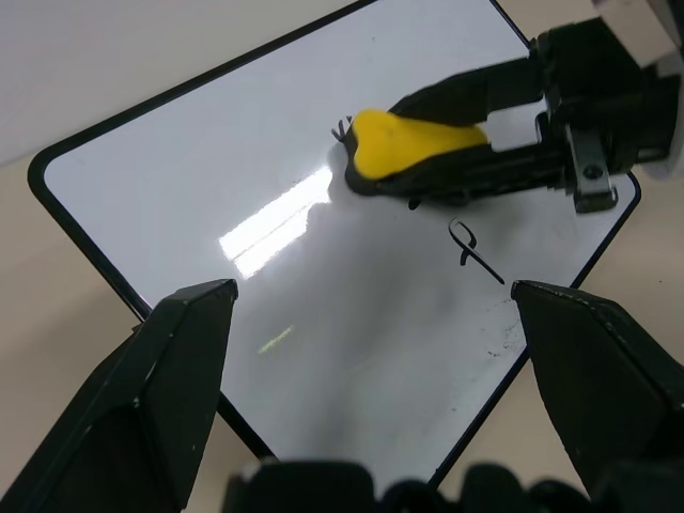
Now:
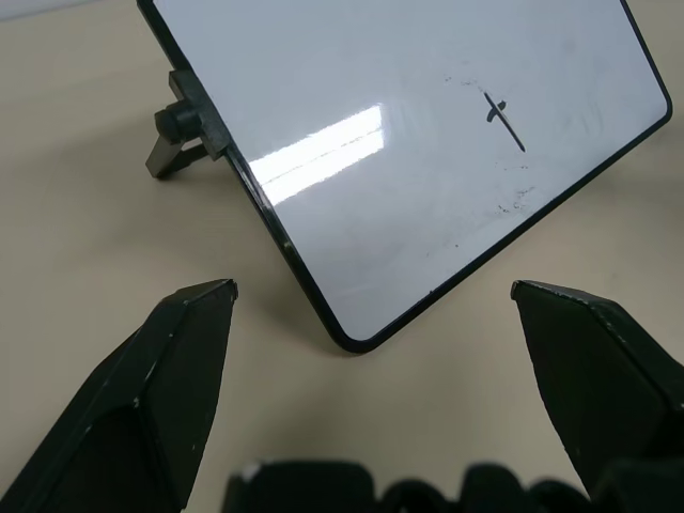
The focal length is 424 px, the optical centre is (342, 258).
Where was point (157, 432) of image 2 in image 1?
on the gripper
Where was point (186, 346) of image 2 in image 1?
on the gripper
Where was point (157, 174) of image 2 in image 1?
hidden
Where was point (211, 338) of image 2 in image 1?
on the gripper
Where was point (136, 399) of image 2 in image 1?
on the gripper
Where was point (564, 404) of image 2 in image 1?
on the gripper
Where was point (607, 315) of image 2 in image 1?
on the gripper
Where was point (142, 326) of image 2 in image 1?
on the gripper
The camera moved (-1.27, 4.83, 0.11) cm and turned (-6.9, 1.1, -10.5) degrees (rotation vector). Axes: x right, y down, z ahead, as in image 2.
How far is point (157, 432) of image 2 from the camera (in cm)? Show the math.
Same point in image 1: it moves with the camera, so can't triangulate
Depth by eye ≈ 6.2 cm
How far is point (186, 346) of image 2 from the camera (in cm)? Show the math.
Same point in image 1: it moves with the camera, so can't triangulate
Depth by eye ≈ 7.1 cm
